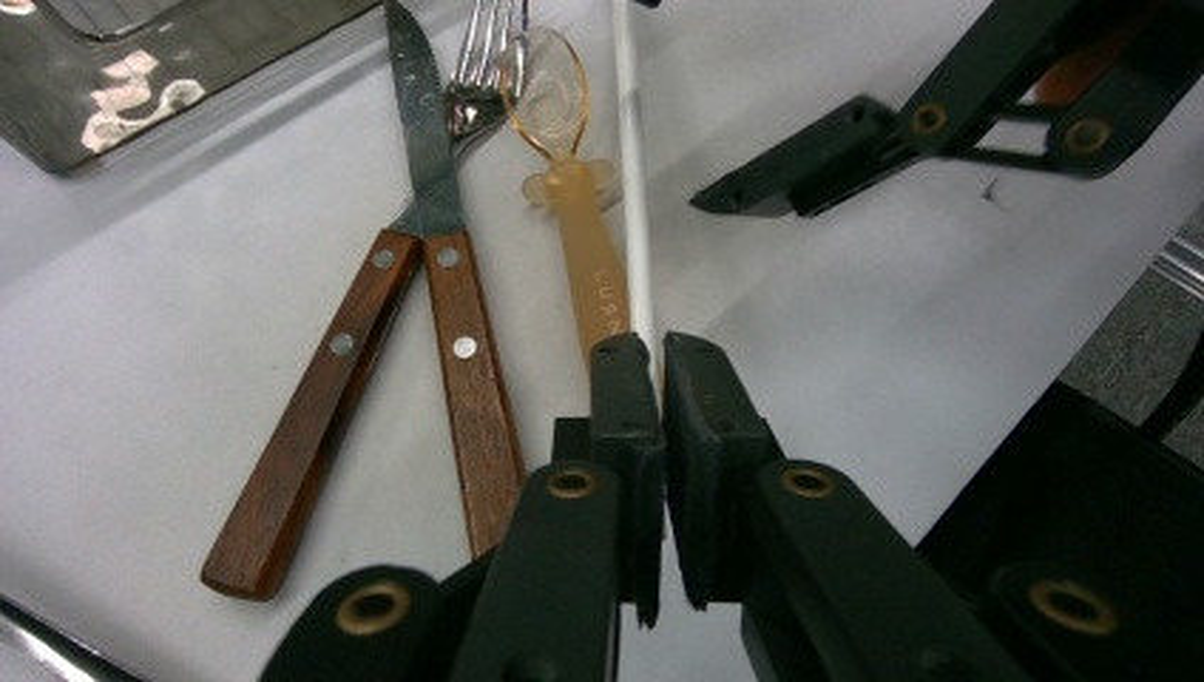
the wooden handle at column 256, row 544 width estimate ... 1.4 cm
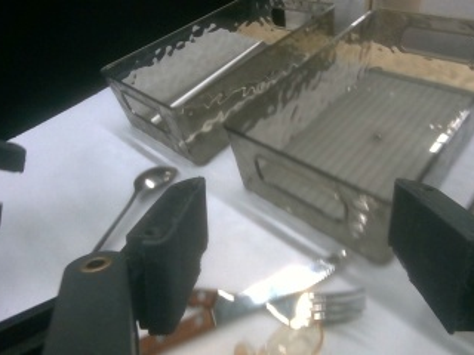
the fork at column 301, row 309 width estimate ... 1.8 cm
